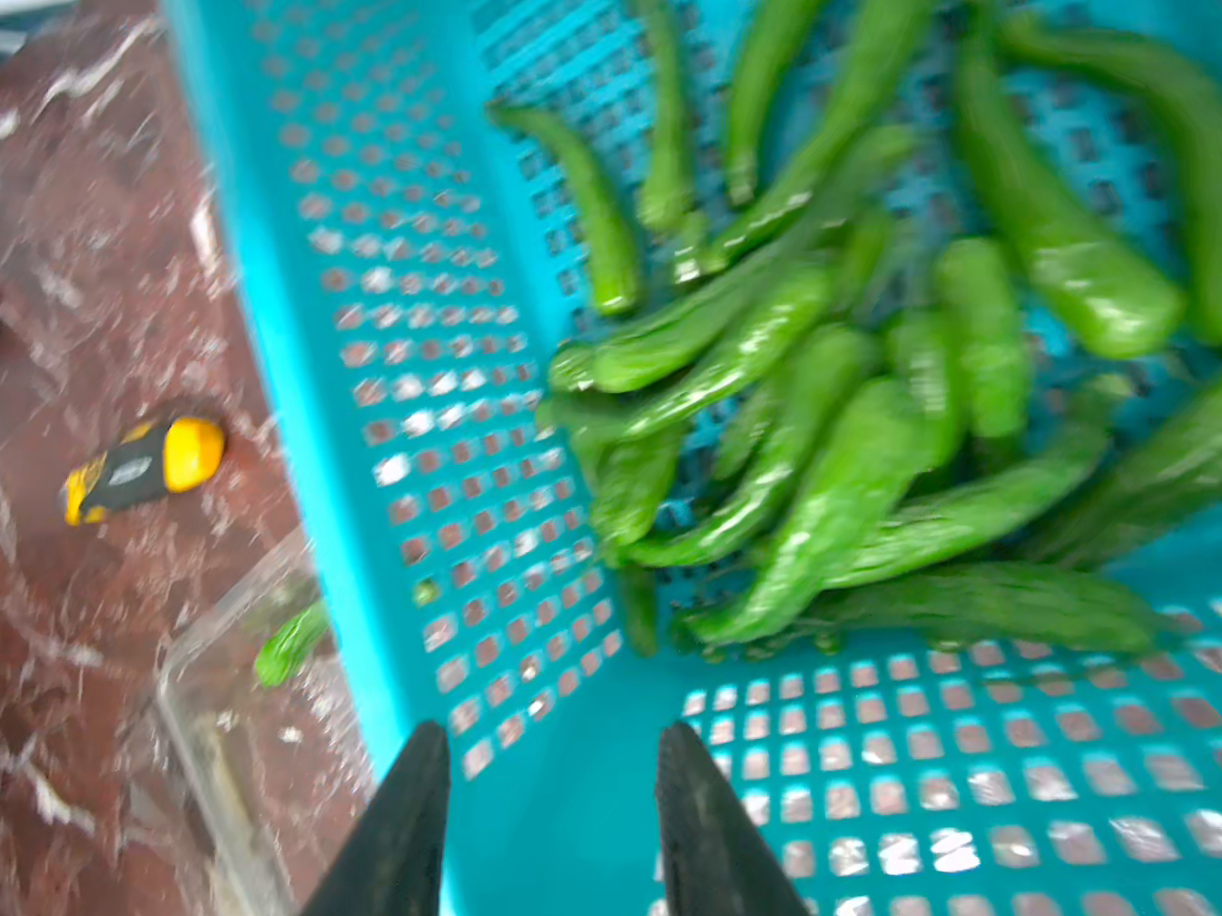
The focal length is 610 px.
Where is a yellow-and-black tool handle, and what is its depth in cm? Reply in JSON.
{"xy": [167, 453], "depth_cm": 31.5}
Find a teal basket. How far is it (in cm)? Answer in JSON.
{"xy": [1196, 797], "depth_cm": 11.6}
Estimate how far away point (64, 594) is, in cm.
40.0
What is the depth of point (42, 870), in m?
0.424
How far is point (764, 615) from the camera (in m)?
0.169
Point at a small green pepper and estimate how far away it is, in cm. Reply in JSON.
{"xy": [608, 238], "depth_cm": 21.2}
